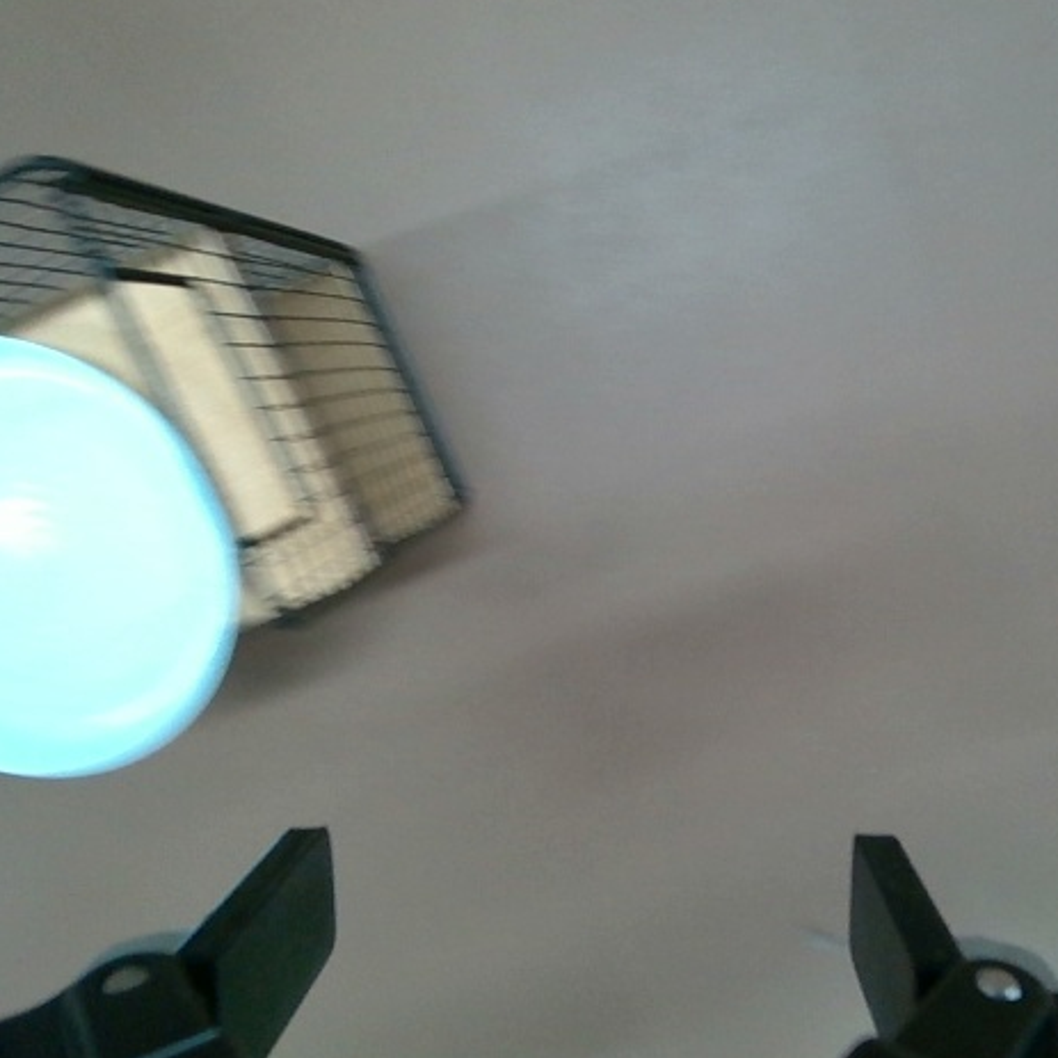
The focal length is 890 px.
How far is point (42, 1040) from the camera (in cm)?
10.2
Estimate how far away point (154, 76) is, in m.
0.48
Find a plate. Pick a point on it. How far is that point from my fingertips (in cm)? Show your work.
Where the fingertips would meet: at (601, 857), depth ≈ 16.4 cm
Plate: at (60, 556), depth ≈ 36.5 cm
Forward = object depth − fingertip depth = 36.5 − 16.4 = 20.1 cm
Right of the fingertips ≈ -23.9 cm
Down from the fingertips ≈ -5.1 cm
Straight-line distance = √(forward² + right² + down²) = √(20.1² + (-23.9)² + (-5.1)²) = 31.6 cm
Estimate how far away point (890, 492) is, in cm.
51.9
